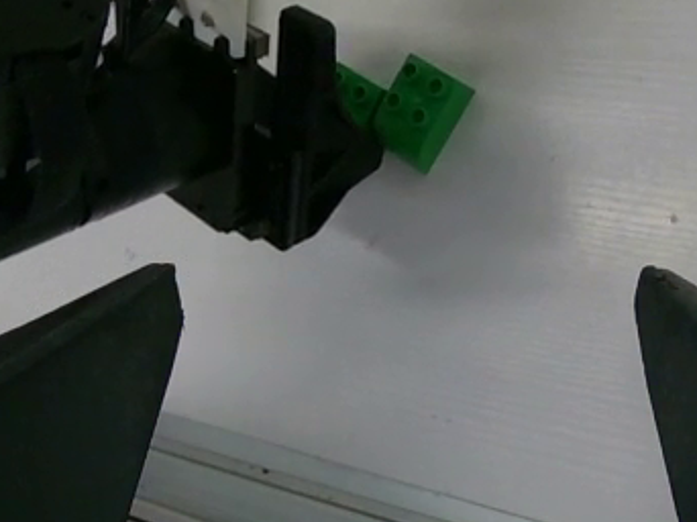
Figure out the distance from the fingertips to the green brick located at (x=420, y=113).
1. 15 cm
2. 10 cm
3. 23 cm
-> 3.
